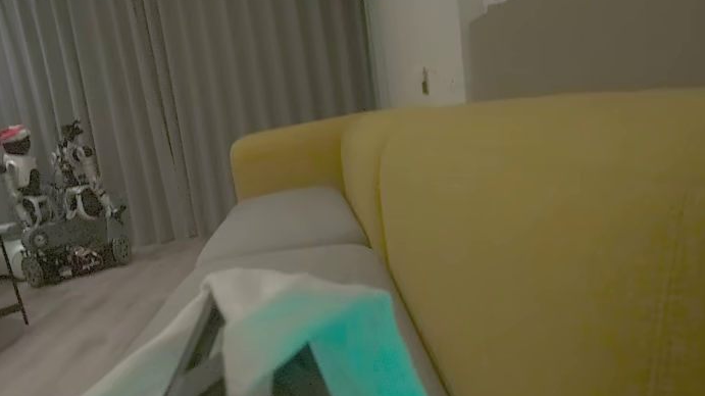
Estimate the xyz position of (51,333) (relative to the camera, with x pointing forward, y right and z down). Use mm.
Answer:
(1974, -1326, 593)

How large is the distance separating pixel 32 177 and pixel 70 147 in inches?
17.01

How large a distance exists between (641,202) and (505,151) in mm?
235

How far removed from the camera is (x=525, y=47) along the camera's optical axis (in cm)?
121.8

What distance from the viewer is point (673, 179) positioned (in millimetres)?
355

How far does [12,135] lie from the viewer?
3123 mm

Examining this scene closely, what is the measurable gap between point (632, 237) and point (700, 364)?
3.27 inches

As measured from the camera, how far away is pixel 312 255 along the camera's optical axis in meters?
1.340

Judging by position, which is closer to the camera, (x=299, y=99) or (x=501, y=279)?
(x=501, y=279)

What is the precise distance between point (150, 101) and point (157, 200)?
0.712m

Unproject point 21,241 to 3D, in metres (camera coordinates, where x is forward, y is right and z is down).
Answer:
(2.863, -2.102, 0.258)

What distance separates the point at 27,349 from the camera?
1811 millimetres

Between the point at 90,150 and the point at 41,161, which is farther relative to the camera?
the point at 41,161

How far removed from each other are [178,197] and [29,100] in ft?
4.285

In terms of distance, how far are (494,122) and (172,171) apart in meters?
3.184

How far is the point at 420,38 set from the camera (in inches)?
83.44

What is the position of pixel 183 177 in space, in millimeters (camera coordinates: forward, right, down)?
(3565, -1233, -164)

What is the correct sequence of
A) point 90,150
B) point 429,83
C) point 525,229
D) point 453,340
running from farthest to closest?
1. point 90,150
2. point 429,83
3. point 453,340
4. point 525,229

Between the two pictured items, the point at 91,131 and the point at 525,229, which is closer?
the point at 525,229

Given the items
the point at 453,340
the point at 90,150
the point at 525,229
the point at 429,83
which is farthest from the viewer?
the point at 90,150

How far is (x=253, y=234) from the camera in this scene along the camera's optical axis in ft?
5.629

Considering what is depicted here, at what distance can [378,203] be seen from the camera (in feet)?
4.936

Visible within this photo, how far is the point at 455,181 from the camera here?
2.277 feet
